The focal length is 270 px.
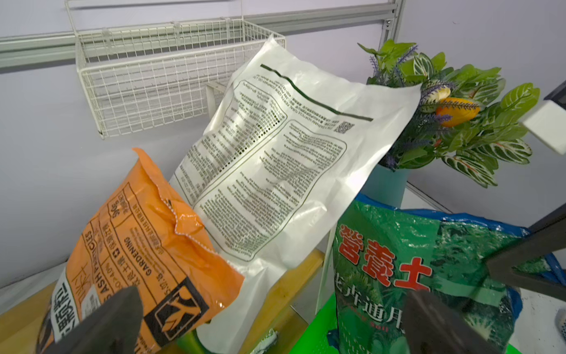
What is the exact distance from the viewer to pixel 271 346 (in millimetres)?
429

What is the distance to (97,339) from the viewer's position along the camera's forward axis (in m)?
0.075

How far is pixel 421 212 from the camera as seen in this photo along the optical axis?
231 mm

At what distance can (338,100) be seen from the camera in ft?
0.834

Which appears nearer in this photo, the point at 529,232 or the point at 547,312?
the point at 529,232

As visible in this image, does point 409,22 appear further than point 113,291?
Yes

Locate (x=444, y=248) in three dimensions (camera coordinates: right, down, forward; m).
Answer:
(0.129, 0.052, 0.230)

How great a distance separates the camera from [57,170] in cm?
45.9

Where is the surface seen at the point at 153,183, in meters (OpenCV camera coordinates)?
(-0.098, 0.004, 0.208)

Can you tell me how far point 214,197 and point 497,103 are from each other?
38.6 cm

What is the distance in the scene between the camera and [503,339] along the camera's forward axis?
0.244m

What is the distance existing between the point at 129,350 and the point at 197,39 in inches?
18.24

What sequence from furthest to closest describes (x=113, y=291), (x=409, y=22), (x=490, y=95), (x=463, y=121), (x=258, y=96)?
(x=409, y=22) → (x=490, y=95) → (x=463, y=121) → (x=258, y=96) → (x=113, y=291)

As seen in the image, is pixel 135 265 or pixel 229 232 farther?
pixel 229 232

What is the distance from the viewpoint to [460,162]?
0.358m

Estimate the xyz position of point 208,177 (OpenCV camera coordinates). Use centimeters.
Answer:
(-7.3, 0.0, 26.7)

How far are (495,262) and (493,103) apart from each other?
0.798 feet

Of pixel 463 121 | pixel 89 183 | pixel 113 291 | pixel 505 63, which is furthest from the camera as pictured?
pixel 505 63

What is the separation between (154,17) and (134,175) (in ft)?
1.053

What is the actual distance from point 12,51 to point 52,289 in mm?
294

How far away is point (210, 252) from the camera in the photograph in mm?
183

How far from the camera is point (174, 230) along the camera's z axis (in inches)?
7.58

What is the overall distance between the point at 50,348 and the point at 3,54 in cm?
45.7
